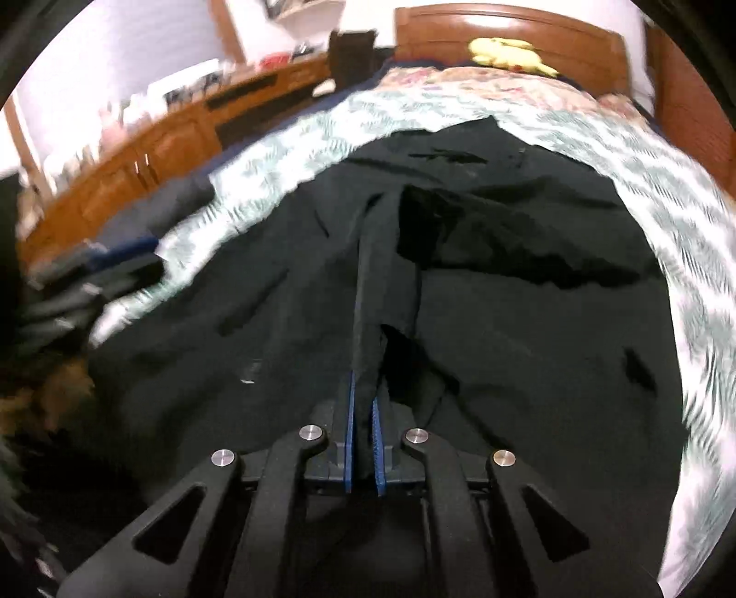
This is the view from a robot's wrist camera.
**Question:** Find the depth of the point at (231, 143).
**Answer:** 1.130 meters

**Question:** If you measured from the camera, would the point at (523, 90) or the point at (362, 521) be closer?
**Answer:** the point at (362, 521)

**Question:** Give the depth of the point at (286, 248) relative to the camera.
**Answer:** 0.277 meters

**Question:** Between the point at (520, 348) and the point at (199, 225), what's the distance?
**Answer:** 0.463 meters

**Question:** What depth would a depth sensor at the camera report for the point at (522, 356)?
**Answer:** 0.147 meters

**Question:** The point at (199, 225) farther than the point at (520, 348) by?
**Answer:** 0.246 meters

